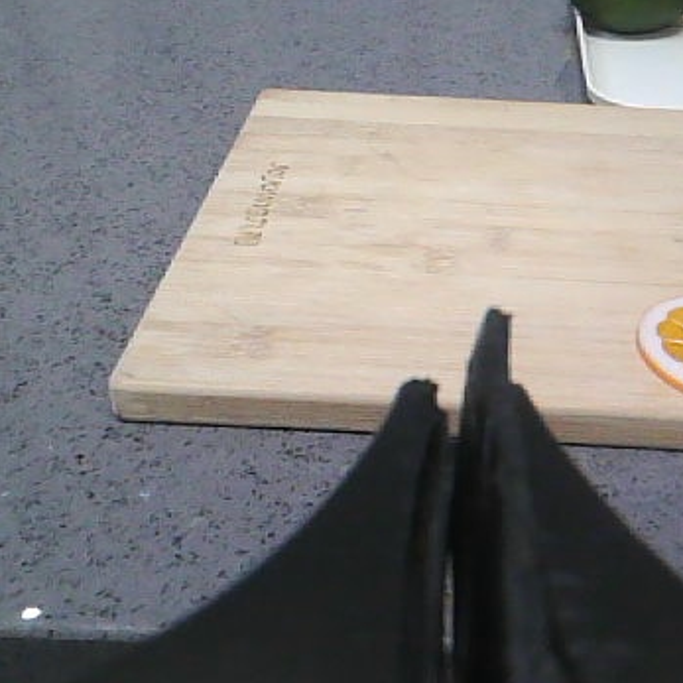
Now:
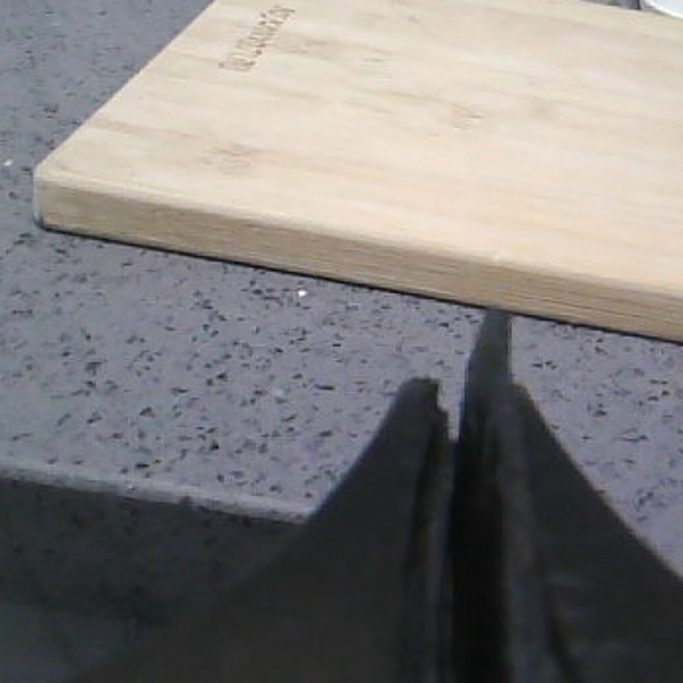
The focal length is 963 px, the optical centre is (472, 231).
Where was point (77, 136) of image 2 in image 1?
[135, 341]
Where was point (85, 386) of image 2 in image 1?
[175, 559]
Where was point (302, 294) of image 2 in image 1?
[322, 449]
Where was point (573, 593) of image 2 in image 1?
on the gripper
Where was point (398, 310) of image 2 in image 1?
hidden
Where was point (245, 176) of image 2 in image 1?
[267, 357]
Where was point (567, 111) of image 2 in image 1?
[520, 236]
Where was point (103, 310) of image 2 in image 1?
[177, 489]
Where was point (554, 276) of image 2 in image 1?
hidden
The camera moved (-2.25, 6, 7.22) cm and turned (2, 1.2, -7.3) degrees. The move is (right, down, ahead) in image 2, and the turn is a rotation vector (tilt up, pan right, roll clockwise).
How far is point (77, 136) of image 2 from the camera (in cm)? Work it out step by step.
Match in image 1: (135, 341)
Lens distortion: small
Corrected for the turn = (135, 341) rotated by (-2, -1.2, 7.3) degrees = (97, 330)
Shift in y = 330 - 136 = 194 px
Pixels from centre = 330 - 231 = 99 px
Depth = (focal length * move down - pixels from centre * move ahead) / shift = (963 * 6 - 99 * 7.22) / 194 = (5778 - 714.78) / 194 = 5063.22 / 194 = 26.1 cm
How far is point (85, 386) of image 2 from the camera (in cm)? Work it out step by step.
Match in image 1: (175, 559)
Lens distortion: small
Corrected for the turn = (175, 559) rotated by (-2, -1.2, 7.3) degrees = (107, 557)
Shift in y = 557 - 386 = 171 px
Pixels from centre = 557 - 231 = 326 px
Depth = (focal length * move down - pixels from centre * move ahead) / shift = (963 * 6 - 326 * 7.22) / 171 = (5778 - 2353.72) / 171 = 3424.28 / 171 = 20.0 cm
